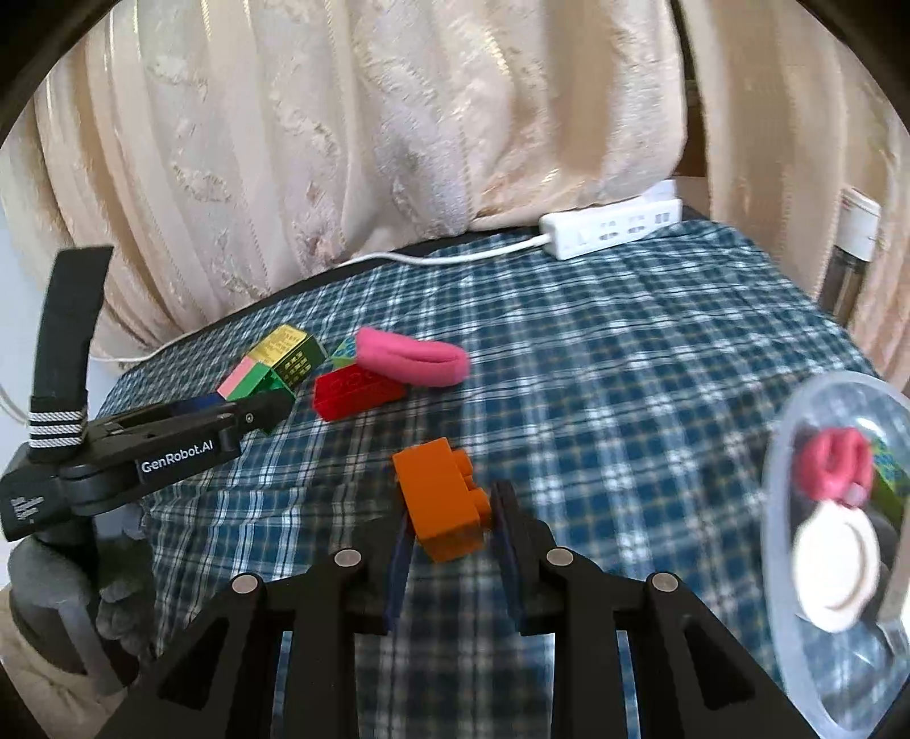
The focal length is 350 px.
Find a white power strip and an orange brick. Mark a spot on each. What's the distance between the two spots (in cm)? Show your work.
White power strip: at (612, 227), depth ~ 30.9 cm
Orange brick: at (444, 501), depth ~ 9.9 cm
Gap across the image ~ 26.7 cm
Depth gap = 30.9 - 9.9 = 21.0 cm
Distance = sqrt(gap across the image**2 + depth gap**2) = sqrt(26.7**2 + 21.0**2) = 34.0 cm
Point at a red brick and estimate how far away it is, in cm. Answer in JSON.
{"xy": [356, 391], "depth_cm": 22.7}
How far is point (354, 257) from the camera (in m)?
0.442
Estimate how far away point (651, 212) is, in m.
0.306
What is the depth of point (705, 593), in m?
0.109
